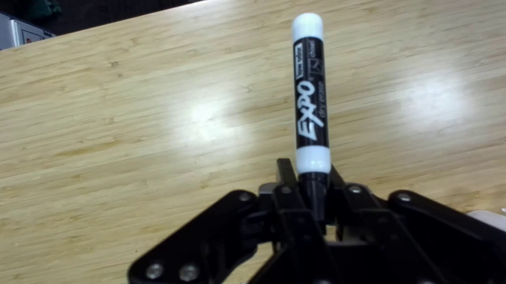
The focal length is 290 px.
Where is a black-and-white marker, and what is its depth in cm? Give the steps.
Location: (311, 127)
Endpoints: (295, 94), (326, 92)
Apparent size = sqrt((326 - 295)^2 + (94 - 92)^2) = 31 px
Actual size ≈ 1.6 cm
Distance from the camera = focal length * actual size / apparent size = 290 * 1.6 / 31 = 15.0 cm
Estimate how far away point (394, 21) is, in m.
0.317
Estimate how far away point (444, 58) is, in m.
0.319
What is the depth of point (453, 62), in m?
0.319
